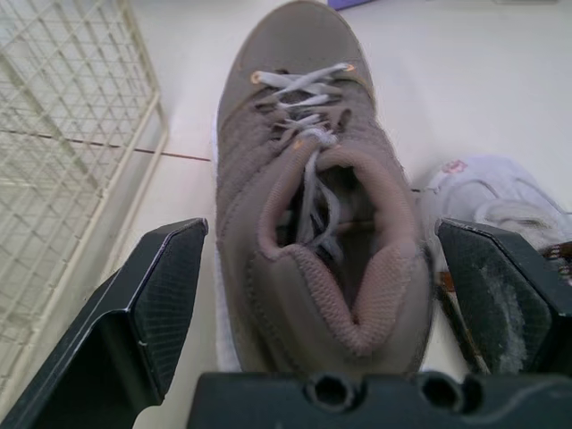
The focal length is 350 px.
how far is the surface at (185, 181) from the white shoe at (487, 192) in real life about 0.180 meters
Is the white shoe at (487, 192) less than 0.3 meters away from where the picture was taken? yes
Which is at less depth: the surface at (333, 93) or the surface at (479, 155)? the surface at (333, 93)
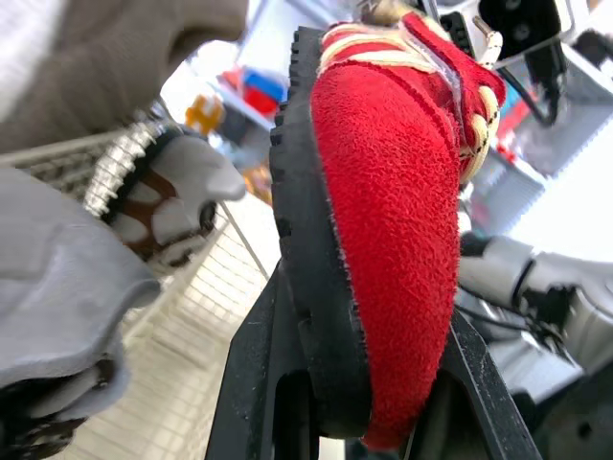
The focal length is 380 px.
how far is the black sole at (306, 241) from the surface at (183, 202) in real life about 0.195 meters
Is the black sole at (306, 241) less than 0.05 meters away from where the picture was taken? no
Which is at less depth: the surface at (125, 201) or the surface at (466, 271)? the surface at (125, 201)
